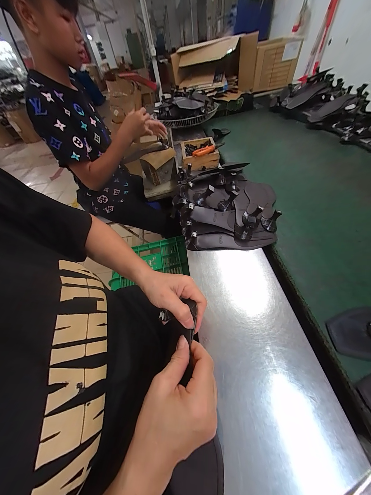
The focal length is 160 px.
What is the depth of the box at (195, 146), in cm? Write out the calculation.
Edges: (182, 158), (219, 152)
Physical size ≈ 16.9 cm
Size in pixels = √((219 − 182)² + (158 − 152)²) = 37 px
Distance from the camera = focal length × physical size ÷ size in pixels = 160 × 16.9 ÷ 37 = 73.1 cm
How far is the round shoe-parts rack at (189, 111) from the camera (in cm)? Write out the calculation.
Edges: (153, 110), (218, 107)
Physical size ≈ 40.7 cm
Size in pixels = √((218 − 153)² + (110 − 107)²) = 65 px
Distance from the camera = focal length × physical size ÷ size in pixels = 160 × 40.7 ÷ 65 = 100.2 cm
